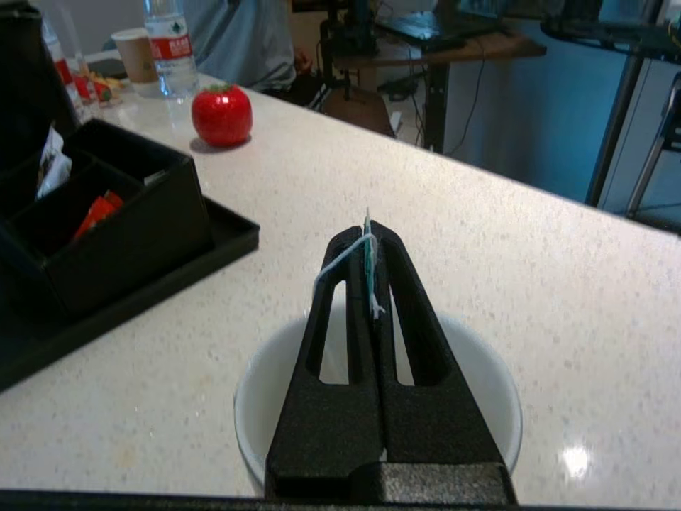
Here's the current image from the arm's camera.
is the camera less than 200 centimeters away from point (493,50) Yep
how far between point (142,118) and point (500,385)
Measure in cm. 70.2 centimeters
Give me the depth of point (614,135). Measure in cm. 137.3 centimeters
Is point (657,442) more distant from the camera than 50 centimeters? Nope
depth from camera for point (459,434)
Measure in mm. 74 millimeters
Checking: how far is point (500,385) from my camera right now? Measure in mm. 151 millimeters
